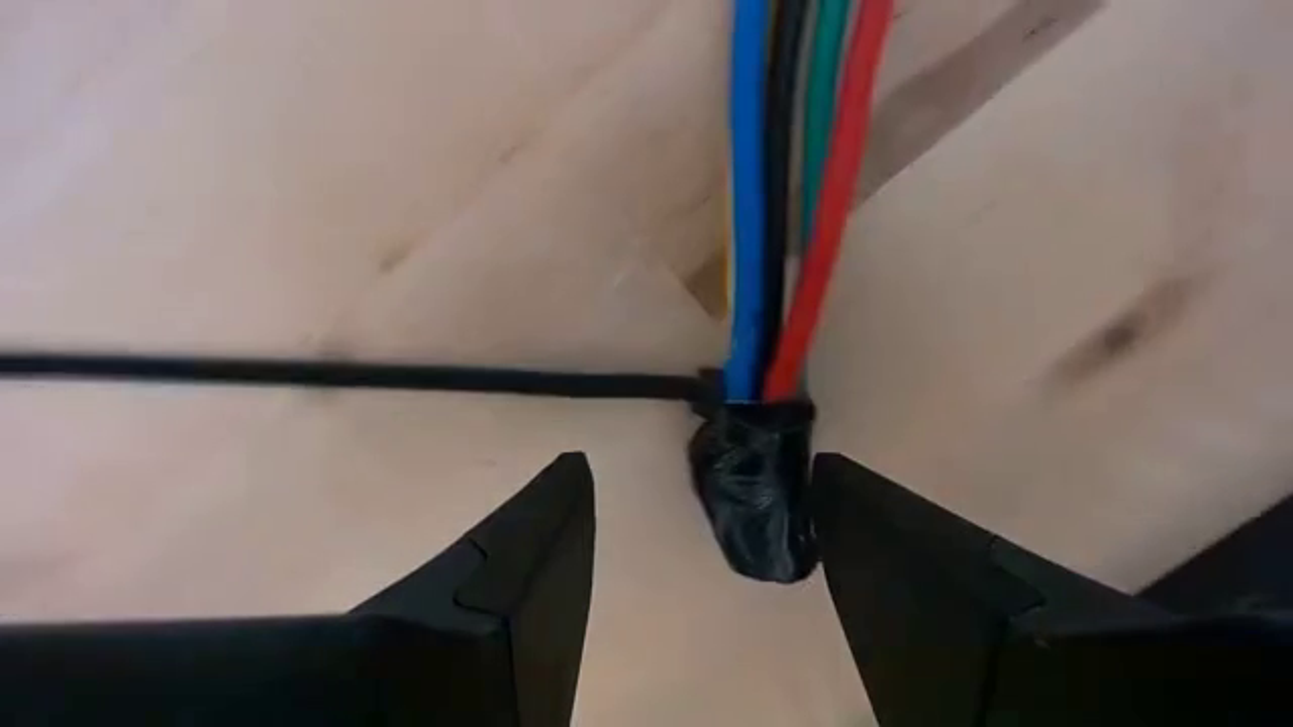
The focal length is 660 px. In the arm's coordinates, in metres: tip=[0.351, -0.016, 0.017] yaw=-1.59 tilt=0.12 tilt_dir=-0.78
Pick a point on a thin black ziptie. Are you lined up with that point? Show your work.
Thin black ziptie: pixel (346, 374)
Spot straight below the gripper: (705, 465)
Error right in the image ≈ -0.063 m
Error up in the image ≈ 0.016 m
Image right, in the arm's axes = (cos(yaw), sin(yaw)) = (cos(-1.59), sin(-1.59)) = (-0.019, -1.000)
Image up, in the arm's axes = (-sin(yaw), cos(yaw)) = (1.000, -0.019)
Move = error right × image right + error up × image up = -0.063 × (-0.019, -1.000) + 0.016 × (1.000, -0.019) = (0.017, 0.063) m
Target = tip + move = (0.351, -0.016) + (0.017, 0.063) = (0.368, 0.047) m
Length of the move = √(0.017² + 0.063²) = 0.065 m
Lined up (within 0.02 m)? 0.065 ≥ 0.02, so no
